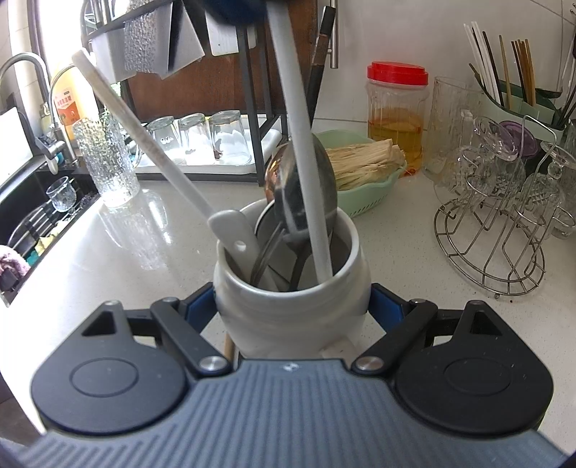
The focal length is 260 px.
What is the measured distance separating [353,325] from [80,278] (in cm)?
34.4

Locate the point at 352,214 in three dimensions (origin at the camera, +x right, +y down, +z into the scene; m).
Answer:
(0.068, -0.008, 0.295)

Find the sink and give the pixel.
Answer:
(39, 219)

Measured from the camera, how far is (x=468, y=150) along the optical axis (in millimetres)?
245

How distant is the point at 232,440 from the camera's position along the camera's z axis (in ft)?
0.11

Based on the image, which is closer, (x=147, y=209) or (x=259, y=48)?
(x=259, y=48)

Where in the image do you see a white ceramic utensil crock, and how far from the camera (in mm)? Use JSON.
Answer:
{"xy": [288, 317], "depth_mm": 89}

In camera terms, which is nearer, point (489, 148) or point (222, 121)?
point (489, 148)

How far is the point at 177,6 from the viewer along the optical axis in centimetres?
23.7

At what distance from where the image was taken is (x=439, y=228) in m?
0.29

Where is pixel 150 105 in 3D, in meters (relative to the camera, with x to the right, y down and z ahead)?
(-0.270, -0.221, 0.420)

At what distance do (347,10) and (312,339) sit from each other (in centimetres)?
44.5

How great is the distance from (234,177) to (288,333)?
325mm

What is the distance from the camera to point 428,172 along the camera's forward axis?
14.96 inches

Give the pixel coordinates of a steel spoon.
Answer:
[326, 180]

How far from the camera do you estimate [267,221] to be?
10.4 cm

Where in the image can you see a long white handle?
[301,144]

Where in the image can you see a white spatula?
[144, 133]

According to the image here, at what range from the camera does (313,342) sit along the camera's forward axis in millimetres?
96

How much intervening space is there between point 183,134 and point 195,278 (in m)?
0.27

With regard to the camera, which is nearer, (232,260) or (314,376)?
(314,376)

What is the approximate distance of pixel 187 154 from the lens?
1.476 ft
